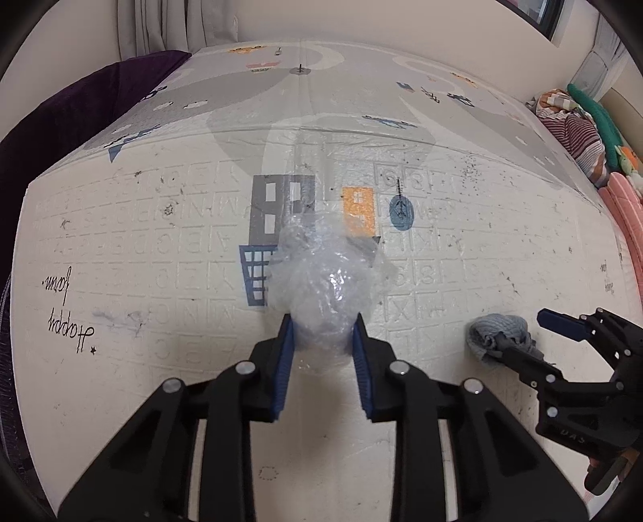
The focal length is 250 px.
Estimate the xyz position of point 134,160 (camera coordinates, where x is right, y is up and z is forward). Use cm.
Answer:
(-26.3, 14.0, 24.7)

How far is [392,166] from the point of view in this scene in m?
0.255

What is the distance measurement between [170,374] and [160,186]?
19.4cm

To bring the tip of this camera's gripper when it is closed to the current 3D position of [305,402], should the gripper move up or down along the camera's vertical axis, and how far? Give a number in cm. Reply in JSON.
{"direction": "down", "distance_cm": 5.9}

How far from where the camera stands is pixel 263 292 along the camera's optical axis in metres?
0.173

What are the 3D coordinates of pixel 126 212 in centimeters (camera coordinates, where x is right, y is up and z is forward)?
(-21.3, 5.2, 20.1)

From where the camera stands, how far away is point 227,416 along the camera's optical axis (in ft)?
0.181

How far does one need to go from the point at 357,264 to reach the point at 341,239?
0.017 m

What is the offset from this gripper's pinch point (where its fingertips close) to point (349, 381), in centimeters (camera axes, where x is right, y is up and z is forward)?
(1.9, -4.7, 2.2)

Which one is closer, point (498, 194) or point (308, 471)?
point (308, 471)

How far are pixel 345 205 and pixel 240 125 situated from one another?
0.636 feet

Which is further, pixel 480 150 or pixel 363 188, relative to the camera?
pixel 480 150

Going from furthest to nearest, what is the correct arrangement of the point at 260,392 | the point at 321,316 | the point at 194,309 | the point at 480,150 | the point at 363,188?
1. the point at 480,150
2. the point at 363,188
3. the point at 194,309
4. the point at 321,316
5. the point at 260,392

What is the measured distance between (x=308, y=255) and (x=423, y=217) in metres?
0.147

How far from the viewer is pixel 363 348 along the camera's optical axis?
9.4 cm

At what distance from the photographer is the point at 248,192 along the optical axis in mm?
217

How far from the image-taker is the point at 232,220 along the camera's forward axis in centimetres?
20.1

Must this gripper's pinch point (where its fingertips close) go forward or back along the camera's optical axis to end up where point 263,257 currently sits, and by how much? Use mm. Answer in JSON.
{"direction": "forward", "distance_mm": 56}

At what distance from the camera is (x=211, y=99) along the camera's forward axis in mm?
327

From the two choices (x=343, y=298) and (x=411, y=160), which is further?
(x=411, y=160)

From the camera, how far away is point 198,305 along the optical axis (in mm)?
165

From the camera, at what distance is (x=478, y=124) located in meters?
0.388

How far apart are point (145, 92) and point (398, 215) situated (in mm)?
636

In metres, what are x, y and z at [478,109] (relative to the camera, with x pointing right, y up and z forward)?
(0.403, 0.389, 0.452)

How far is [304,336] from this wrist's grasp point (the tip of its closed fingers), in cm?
1.8

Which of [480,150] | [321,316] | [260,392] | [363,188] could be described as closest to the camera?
[260,392]

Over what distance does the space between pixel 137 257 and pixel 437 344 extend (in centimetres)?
26.7
